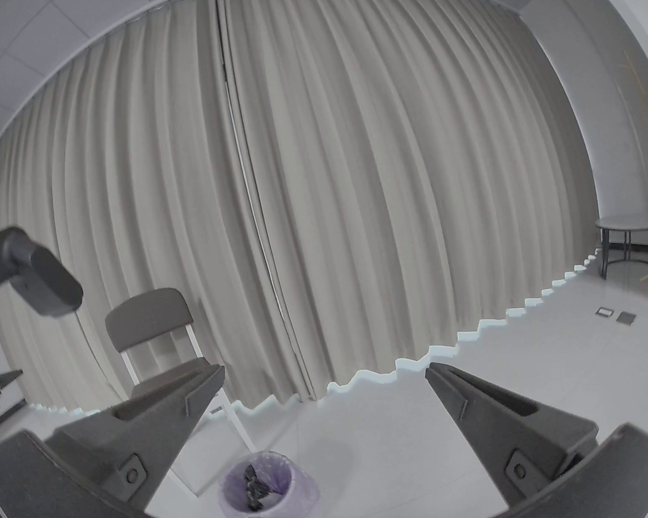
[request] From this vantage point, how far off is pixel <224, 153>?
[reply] 94.3 centimeters
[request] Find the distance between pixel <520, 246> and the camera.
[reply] 112.8 centimeters
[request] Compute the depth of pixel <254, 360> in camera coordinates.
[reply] 109.2 centimeters
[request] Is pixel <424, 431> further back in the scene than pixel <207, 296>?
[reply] Nope
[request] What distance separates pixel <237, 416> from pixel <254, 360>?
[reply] 35.3 centimeters
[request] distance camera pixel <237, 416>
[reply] 100.7 centimeters
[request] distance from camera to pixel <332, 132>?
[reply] 93.9 centimeters
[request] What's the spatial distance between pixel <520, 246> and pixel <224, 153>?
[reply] 184.3 centimeters
